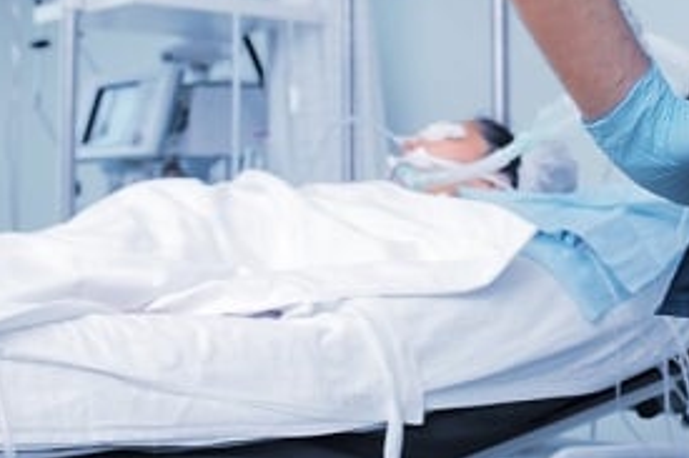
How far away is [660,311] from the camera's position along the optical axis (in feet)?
3.52

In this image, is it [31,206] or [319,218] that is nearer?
[319,218]

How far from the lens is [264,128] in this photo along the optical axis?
353 cm

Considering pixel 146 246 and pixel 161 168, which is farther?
pixel 161 168

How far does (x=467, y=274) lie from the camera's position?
1658 millimetres

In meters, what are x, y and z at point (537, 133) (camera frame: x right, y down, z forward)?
(0.27, -0.13, 1.96)

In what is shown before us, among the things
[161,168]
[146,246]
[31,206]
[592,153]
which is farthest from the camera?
[31,206]

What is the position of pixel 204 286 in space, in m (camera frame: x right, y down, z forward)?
(-0.16, 0.07, 1.66)

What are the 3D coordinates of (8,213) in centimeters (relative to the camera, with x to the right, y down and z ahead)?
(-129, -6, 548)

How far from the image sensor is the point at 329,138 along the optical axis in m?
3.13

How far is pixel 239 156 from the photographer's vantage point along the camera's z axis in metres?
3.39

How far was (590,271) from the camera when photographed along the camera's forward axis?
1721mm

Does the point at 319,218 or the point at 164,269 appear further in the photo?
the point at 319,218

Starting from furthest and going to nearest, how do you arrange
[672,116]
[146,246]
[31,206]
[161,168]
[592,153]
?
[31,206] → [161,168] → [592,153] → [146,246] → [672,116]

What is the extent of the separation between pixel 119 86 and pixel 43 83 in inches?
61.5

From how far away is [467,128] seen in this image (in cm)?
260

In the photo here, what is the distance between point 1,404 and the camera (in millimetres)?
1294

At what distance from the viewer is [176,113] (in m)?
3.71

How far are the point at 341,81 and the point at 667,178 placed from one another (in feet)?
6.69

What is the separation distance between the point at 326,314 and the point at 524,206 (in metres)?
0.51

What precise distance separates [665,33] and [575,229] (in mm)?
1126

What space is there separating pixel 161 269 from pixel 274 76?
1576 mm

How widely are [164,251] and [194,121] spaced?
1.79 metres
